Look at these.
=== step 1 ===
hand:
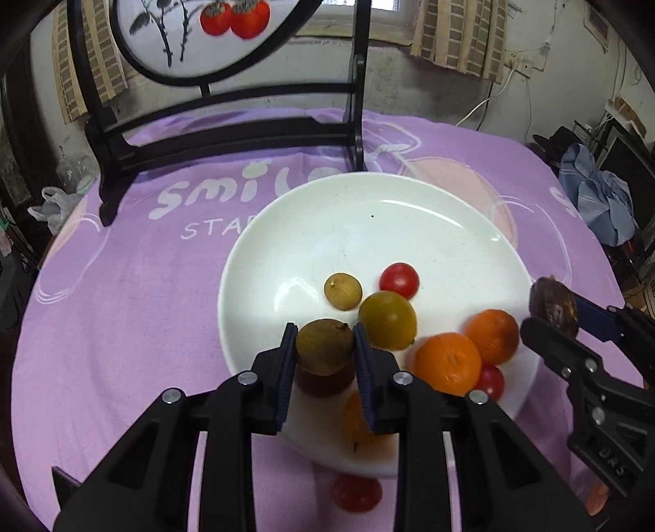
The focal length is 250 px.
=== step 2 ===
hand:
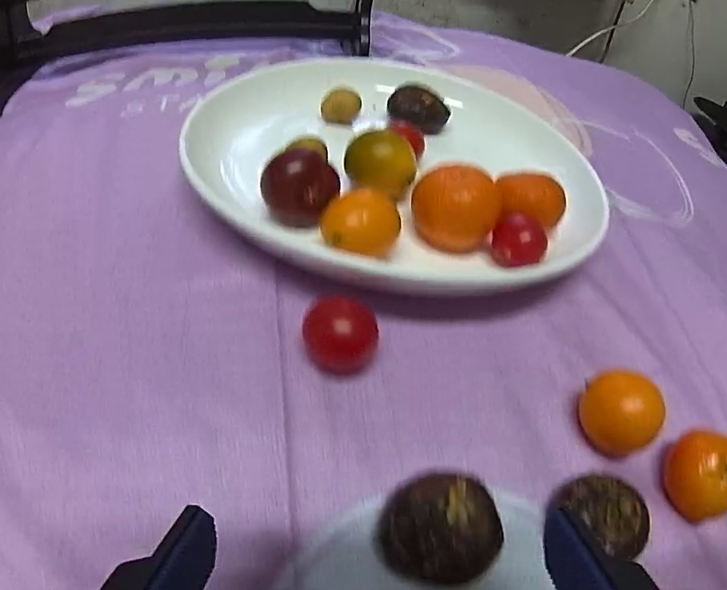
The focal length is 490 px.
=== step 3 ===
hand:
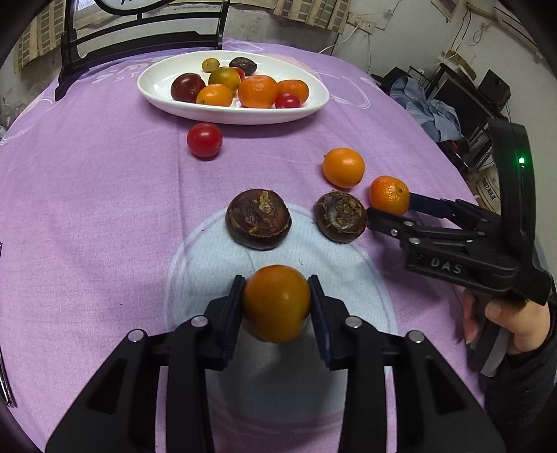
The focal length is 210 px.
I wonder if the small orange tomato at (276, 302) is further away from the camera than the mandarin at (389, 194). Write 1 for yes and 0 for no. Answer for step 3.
0
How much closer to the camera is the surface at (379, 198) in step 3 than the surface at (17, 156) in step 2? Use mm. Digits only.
107
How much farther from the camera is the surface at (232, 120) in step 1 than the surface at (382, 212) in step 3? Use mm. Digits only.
188
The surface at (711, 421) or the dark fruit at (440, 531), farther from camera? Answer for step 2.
surface at (711, 421)
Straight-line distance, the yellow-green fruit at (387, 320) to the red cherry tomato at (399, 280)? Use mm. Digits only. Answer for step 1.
37
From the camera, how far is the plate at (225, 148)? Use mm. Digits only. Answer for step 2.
284
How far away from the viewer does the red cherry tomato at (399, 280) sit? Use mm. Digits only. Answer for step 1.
172
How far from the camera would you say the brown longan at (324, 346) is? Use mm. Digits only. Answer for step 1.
102
